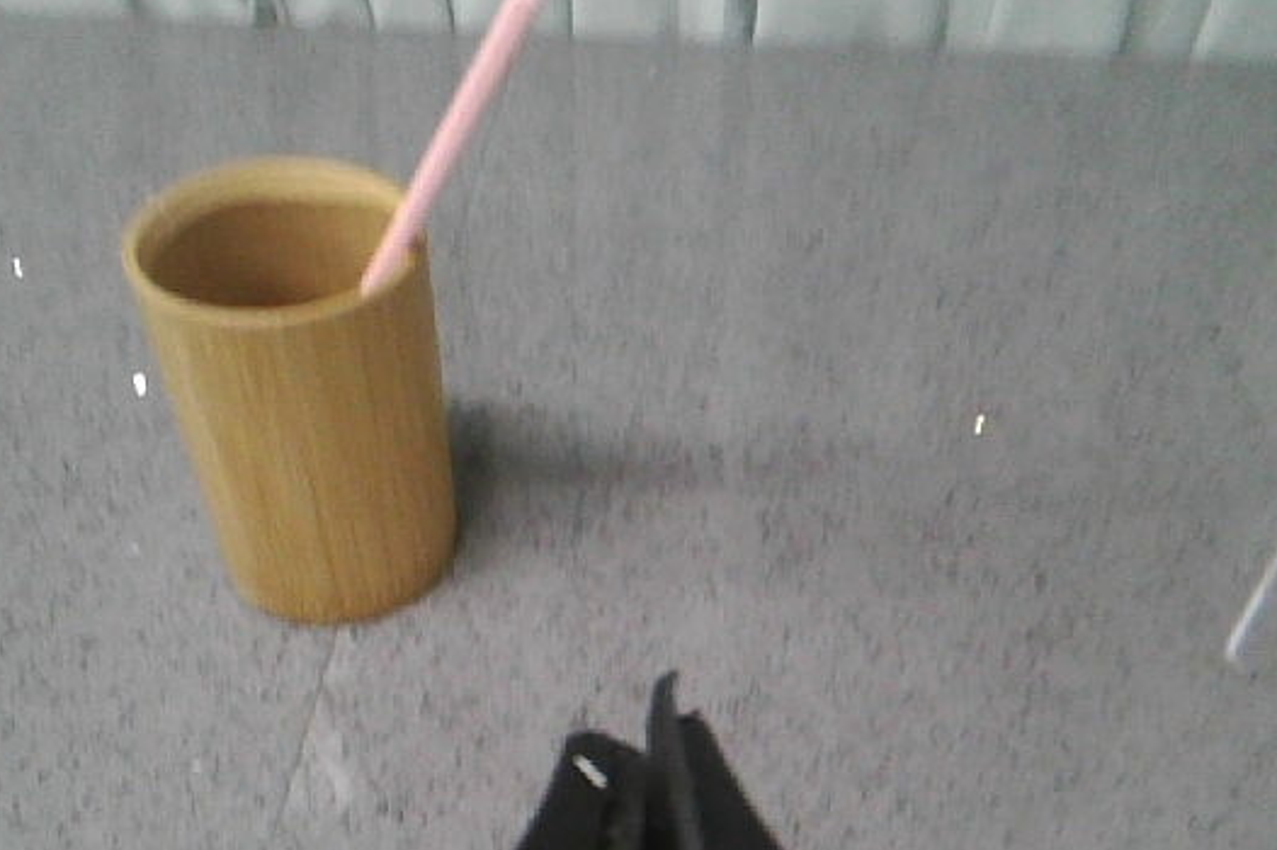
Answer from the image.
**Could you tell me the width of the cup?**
approx. 0.076 m

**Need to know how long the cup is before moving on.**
approx. 0.146 m

